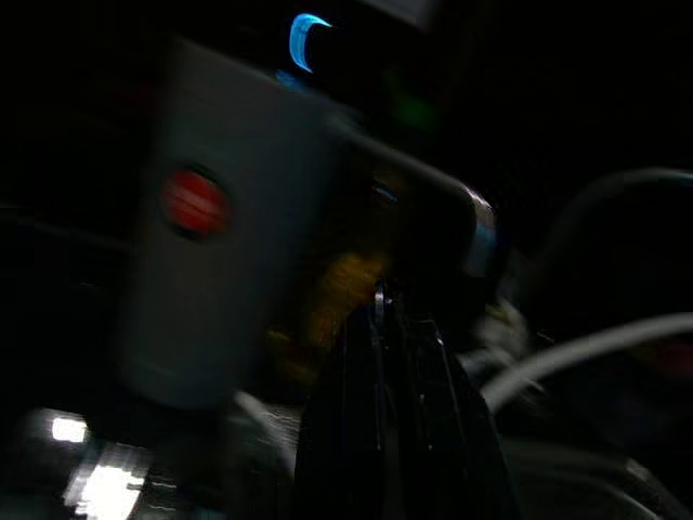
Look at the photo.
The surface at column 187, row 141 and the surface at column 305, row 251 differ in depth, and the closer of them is the surface at column 187, row 141.
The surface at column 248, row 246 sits 28.9 cm from the camera.
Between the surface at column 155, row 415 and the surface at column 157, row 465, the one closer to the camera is the surface at column 157, row 465.
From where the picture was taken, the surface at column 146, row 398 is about 32.3 cm away.
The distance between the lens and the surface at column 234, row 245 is 28.5 cm.
